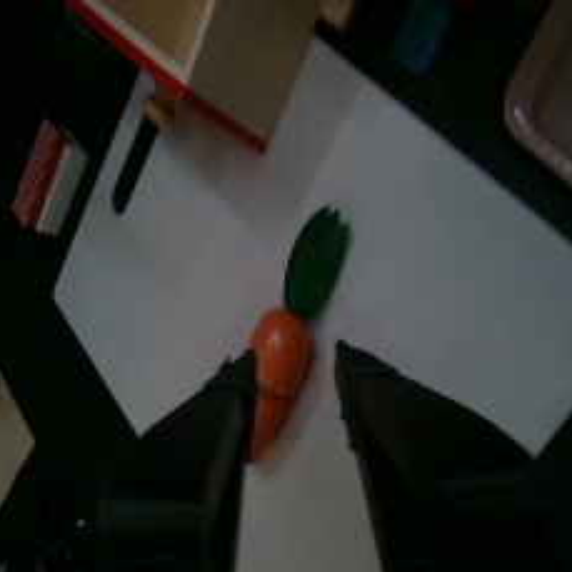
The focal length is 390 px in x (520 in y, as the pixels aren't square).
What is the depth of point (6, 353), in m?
0.419
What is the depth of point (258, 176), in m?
0.286
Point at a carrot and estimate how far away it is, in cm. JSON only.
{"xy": [281, 340], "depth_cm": 23.8}
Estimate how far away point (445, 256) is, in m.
0.227
